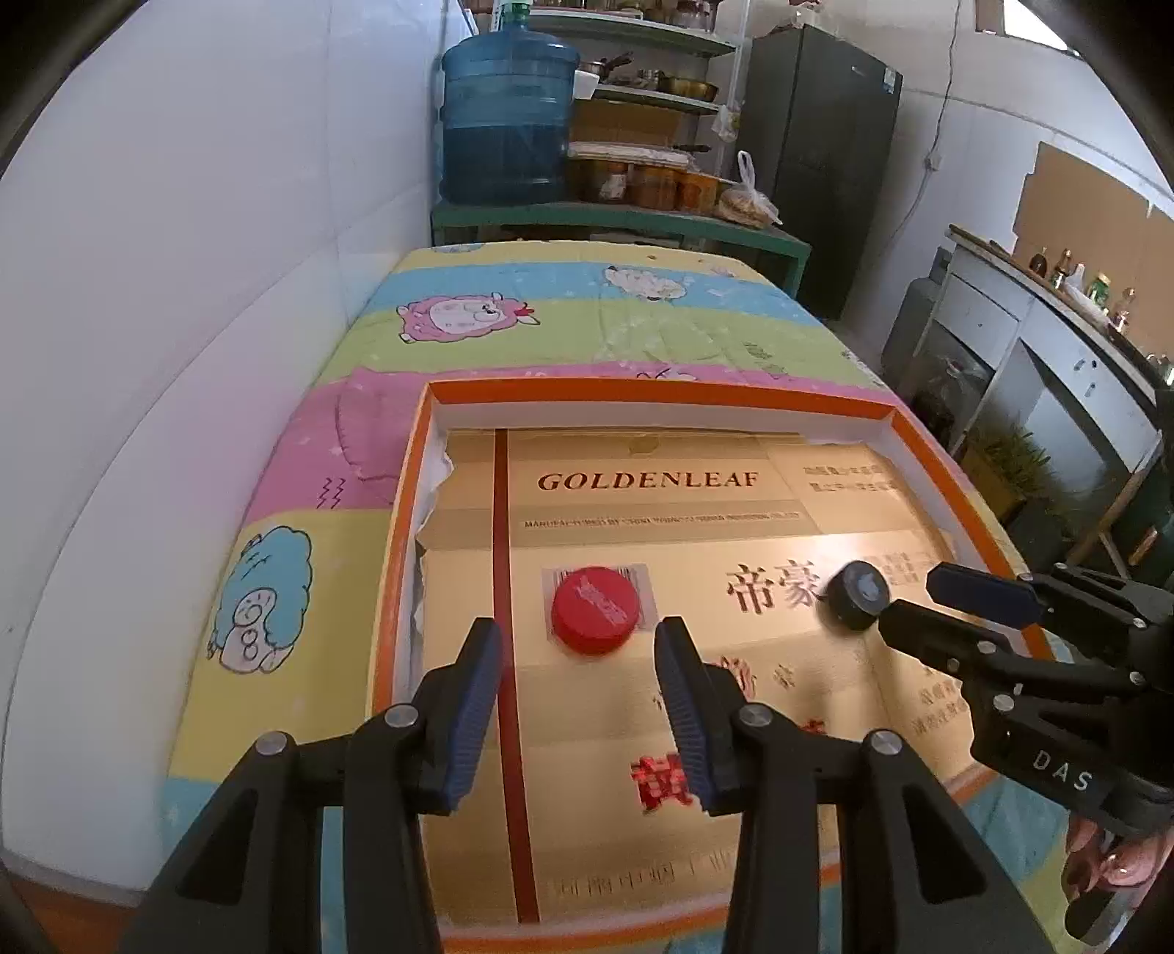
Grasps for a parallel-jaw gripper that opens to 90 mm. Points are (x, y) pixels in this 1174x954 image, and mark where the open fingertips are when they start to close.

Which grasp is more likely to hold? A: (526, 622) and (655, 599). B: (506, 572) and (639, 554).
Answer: A

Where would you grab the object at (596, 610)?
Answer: [[524, 600], [667, 627]]

